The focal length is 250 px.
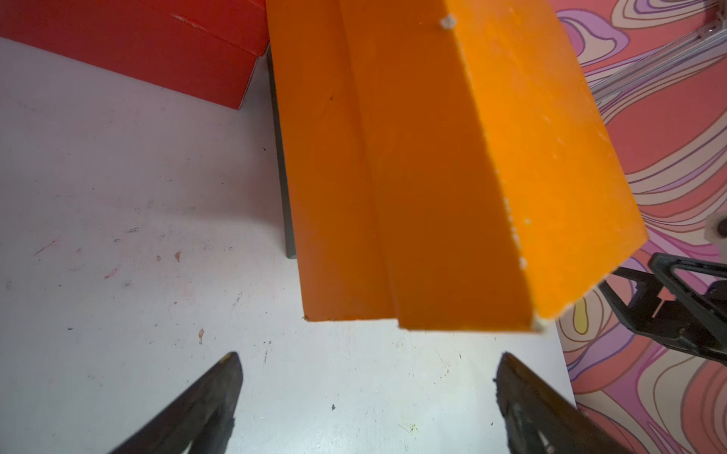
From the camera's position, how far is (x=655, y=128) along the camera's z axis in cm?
58.7

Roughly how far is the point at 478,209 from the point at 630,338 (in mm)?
805

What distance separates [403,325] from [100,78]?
30.1 centimetres

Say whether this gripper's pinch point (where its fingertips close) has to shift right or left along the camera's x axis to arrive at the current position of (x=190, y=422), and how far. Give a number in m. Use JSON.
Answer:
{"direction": "left", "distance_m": 0.047}

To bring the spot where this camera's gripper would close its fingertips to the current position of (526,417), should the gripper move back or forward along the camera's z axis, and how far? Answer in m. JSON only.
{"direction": "back", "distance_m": 0.017}

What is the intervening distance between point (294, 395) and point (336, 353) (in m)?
0.054

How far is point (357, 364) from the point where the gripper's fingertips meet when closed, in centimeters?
21.2

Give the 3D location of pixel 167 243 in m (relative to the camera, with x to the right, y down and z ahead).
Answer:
(-0.161, 0.015, 0.208)

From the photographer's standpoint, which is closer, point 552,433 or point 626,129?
point 552,433

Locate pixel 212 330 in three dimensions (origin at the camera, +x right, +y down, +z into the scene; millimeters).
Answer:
(-126, 83, 211)

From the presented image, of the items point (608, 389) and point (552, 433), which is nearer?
point (552, 433)

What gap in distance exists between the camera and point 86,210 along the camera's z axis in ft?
0.604

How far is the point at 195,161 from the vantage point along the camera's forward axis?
0.237 m

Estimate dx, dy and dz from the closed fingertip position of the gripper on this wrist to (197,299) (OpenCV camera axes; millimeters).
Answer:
(-139, 9, 115)

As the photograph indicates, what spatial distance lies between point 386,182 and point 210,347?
0.211m

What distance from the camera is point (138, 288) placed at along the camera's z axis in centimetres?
19.0

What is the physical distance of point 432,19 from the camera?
7.0cm

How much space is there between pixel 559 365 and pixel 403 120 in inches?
29.79

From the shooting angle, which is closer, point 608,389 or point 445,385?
point 445,385

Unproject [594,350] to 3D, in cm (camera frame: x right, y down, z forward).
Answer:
(55.8, 29.1, 61.7)

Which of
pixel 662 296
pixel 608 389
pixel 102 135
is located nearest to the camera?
pixel 102 135

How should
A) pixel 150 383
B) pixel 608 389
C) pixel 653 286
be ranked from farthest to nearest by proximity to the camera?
pixel 608 389 → pixel 653 286 → pixel 150 383

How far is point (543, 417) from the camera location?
7.0 centimetres

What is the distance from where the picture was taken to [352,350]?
284 mm

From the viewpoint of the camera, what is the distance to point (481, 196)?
2.40 inches

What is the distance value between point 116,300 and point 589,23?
0.853m

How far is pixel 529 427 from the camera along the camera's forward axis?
0.080m
